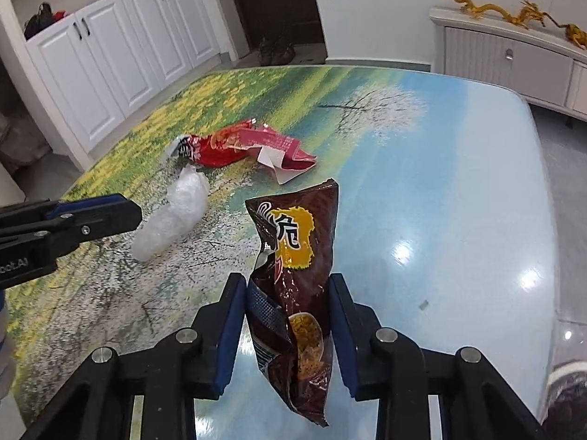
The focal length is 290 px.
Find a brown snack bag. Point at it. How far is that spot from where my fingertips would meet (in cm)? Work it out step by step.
Where the fingertips would meet: pixel (287, 288), depth ≈ 12.9 cm
Brown snack bag: pixel (288, 298), depth ≈ 9.8 cm
Ahead = object depth - fingertip depth = 9.8 - 12.9 = -3.1 cm
Right of the fingertips ≈ 0.0 cm
Down from the fingertips ≈ -0.5 cm
Total distance = √(ahead² + right² + down²) = √((-3.1)² + 0.0² + (-0.5)²) = 3.1 cm
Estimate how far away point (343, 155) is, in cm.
25.0
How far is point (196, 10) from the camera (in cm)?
182.4
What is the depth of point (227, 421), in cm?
12.4
